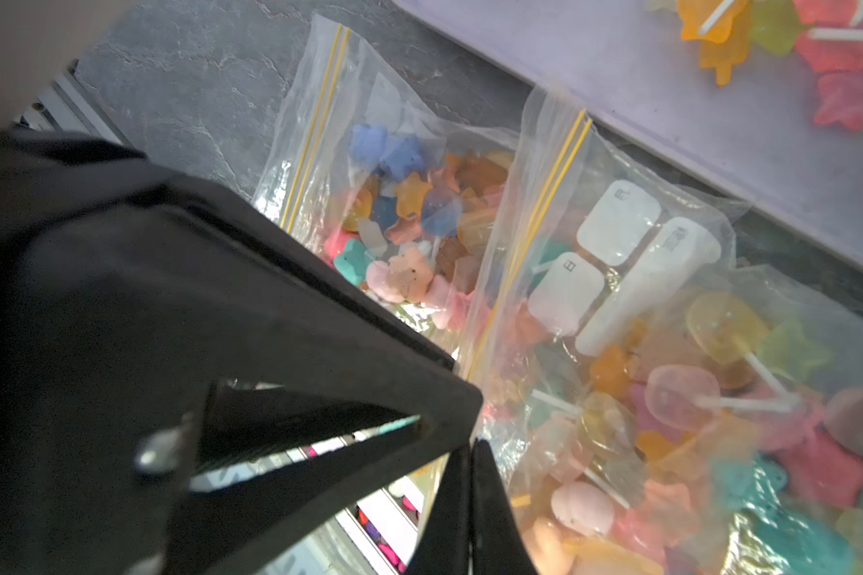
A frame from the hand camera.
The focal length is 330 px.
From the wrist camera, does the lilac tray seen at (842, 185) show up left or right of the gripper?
Right.

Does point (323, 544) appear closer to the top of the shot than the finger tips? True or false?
False.

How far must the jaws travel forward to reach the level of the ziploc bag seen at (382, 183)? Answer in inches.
Approx. 4.3 inches.

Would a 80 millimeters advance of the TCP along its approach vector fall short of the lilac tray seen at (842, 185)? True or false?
false

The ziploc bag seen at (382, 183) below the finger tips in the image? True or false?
False.

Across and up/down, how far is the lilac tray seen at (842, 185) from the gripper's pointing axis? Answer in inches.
You'd move 5.2 inches to the right and 2.5 inches up.

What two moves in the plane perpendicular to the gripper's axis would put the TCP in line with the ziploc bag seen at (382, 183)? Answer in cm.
The sideways and vertical offset from the gripper's axis to the ziploc bag seen at (382, 183) is 4.4 centimeters to the left and 5.4 centimeters up.

